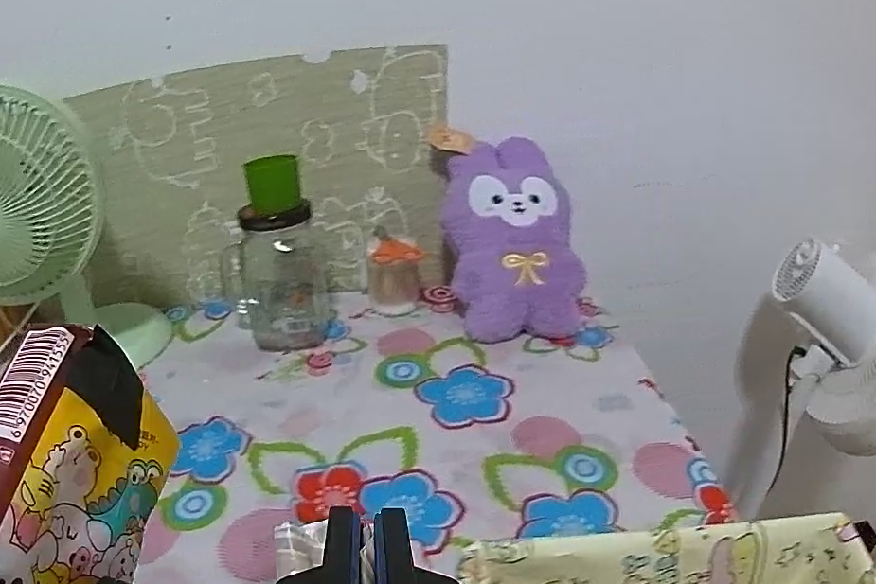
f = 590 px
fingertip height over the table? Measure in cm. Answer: The drop is 18.3 cm.
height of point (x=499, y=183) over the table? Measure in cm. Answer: Its height is 13.8 cm.
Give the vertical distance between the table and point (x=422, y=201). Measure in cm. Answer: It's 10.2 cm up.
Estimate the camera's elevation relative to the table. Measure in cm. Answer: The camera is at 28.3 cm.
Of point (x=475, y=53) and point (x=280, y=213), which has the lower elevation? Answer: Point (x=280, y=213) is lower.
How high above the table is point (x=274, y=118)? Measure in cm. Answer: It's 21.4 cm up.
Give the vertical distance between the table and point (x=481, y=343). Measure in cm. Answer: It's 0.0 cm up.
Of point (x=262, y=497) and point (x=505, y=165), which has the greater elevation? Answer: It's point (x=505, y=165).
